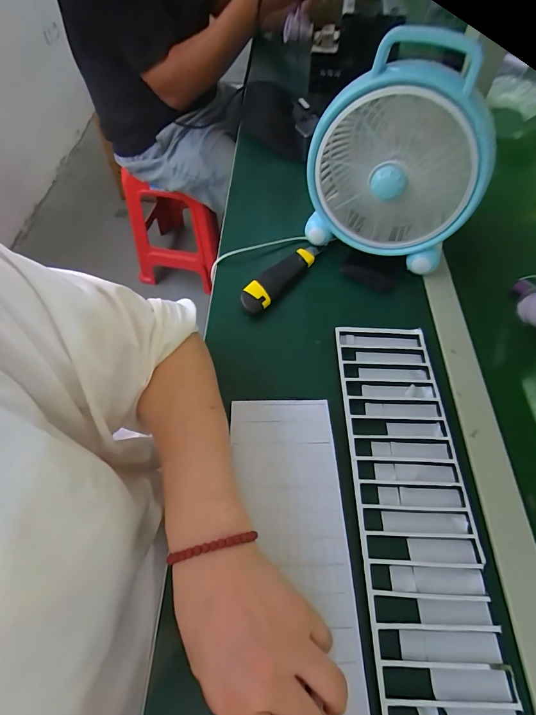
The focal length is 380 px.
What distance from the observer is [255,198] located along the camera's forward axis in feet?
3.398

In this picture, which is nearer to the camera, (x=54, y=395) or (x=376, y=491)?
(x=54, y=395)

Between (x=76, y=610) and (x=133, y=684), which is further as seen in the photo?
(x=133, y=684)

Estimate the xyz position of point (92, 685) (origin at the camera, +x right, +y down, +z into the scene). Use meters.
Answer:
(-0.109, 0.203, 0.233)

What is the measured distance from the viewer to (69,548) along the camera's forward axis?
0.224 metres

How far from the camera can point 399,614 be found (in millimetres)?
316

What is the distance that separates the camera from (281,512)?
0.353 m

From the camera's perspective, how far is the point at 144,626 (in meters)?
0.303

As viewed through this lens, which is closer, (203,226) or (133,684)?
(133,684)

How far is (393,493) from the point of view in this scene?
0.371m

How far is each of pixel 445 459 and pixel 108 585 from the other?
12.81 inches

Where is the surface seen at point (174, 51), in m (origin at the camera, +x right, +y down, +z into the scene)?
(-0.204, -0.669, 0.822)

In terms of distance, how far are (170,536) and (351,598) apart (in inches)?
6.66

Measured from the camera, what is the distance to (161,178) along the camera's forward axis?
106.1 cm

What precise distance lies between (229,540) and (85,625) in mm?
98

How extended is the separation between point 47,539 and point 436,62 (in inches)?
22.10

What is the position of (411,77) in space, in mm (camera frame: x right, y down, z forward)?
(157, -305, 410)

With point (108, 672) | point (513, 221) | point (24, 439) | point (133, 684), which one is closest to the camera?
point (24, 439)

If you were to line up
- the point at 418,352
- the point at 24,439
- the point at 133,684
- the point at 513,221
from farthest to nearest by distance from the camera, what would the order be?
the point at 513,221 → the point at 418,352 → the point at 133,684 → the point at 24,439

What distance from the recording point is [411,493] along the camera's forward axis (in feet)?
1.217

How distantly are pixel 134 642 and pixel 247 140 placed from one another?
828mm

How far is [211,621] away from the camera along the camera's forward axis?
0.231 m
